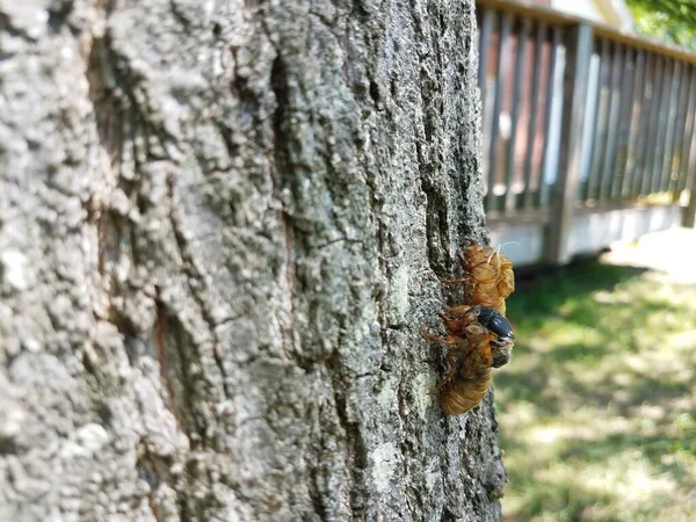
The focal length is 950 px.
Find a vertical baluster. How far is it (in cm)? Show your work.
Location: (498, 106)
Endpoints: (488, 208), (507, 13)
Span in the image = √((507 - 488)² + (208 - 13)²) = 196 px
Real span ≈ 87.3 cm
Distance from the camera = focal length × real span / span in the image = 950 × 87.3 / 196 = 423.1 cm
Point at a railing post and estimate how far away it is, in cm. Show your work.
Location: (568, 142)
Endpoints: (557, 262), (582, 23)
Span in the image = √((582 - 557)² + (262 - 23)²) = 240 px
Real span ≈ 118.2 cm
Distance from the camera = focal length × real span / span in the image = 950 × 118.2 / 240 = 467.9 cm
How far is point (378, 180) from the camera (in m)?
2.136
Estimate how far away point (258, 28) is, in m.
2.044
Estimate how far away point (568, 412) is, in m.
4.039
